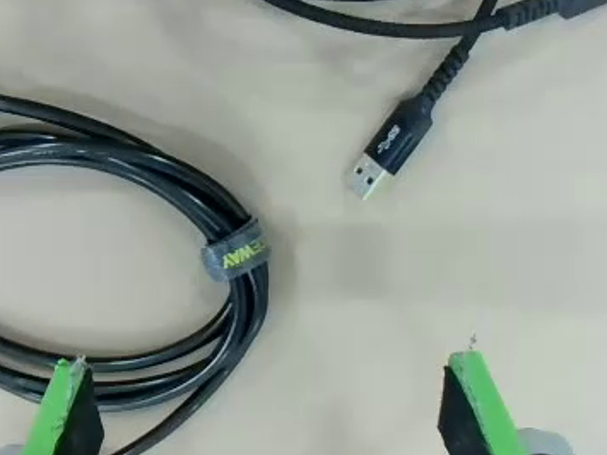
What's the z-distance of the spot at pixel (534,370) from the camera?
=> 8.7 inches or so.
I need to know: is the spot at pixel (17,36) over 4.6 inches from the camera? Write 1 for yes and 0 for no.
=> 1
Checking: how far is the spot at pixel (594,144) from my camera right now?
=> Roughly 7.8 inches.
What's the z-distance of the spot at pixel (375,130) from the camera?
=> That's 7.9 inches.
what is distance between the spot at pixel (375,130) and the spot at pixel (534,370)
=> ~4.3 inches
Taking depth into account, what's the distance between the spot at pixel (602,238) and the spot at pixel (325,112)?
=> approx 4.3 inches
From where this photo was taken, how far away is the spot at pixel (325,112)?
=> I'd say 7.9 inches.
